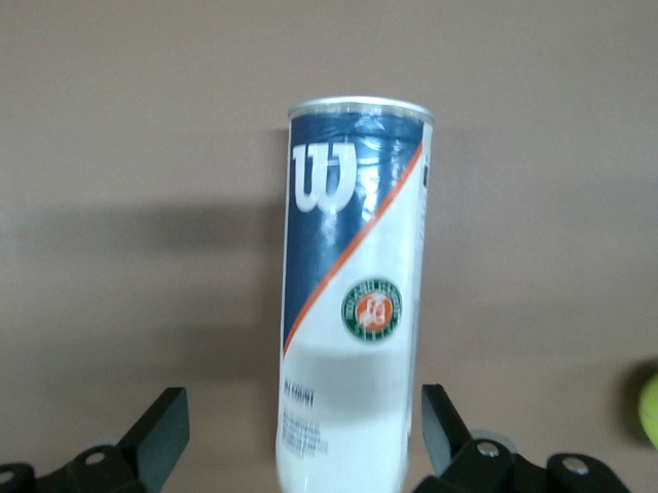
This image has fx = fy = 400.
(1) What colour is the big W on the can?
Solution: White
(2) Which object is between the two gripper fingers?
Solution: The tube-shaped Wilson can
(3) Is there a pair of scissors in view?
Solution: No
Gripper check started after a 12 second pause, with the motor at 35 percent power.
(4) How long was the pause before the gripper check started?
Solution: The pause lasted 12 seconds.
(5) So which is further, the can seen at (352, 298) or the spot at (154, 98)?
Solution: The spot at (154, 98).
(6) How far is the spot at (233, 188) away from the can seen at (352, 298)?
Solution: ~11.3cm.
